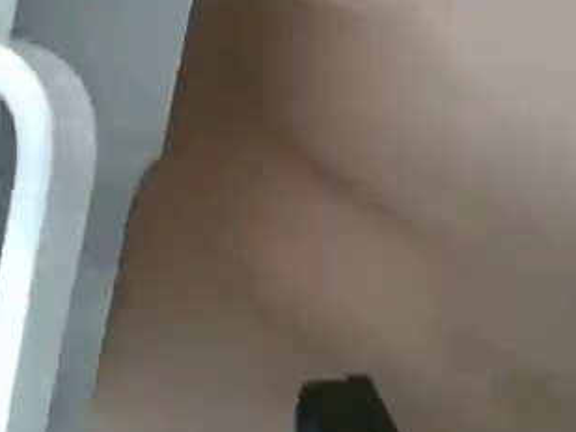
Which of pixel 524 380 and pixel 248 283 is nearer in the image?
pixel 524 380

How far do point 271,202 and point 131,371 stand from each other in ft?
0.455

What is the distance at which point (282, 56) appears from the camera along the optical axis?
14.36 inches

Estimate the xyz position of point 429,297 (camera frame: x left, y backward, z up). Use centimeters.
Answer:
(-6.5, -35.4, -3.8)

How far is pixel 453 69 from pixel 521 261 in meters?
0.091

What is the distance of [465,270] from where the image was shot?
346 mm

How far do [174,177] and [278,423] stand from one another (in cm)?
14.3

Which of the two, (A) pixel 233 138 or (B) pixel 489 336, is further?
(A) pixel 233 138

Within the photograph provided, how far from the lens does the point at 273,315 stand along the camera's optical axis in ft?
1.266

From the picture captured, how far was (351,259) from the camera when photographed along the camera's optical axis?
1.200 feet

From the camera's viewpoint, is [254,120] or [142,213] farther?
[142,213]

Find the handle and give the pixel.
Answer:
(12,254)

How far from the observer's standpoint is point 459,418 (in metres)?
0.356

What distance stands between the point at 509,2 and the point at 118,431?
320 millimetres

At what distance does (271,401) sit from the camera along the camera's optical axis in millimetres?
393

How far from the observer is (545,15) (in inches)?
12.56

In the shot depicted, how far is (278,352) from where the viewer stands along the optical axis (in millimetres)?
387

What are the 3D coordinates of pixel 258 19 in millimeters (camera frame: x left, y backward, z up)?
(16, -367, 101)
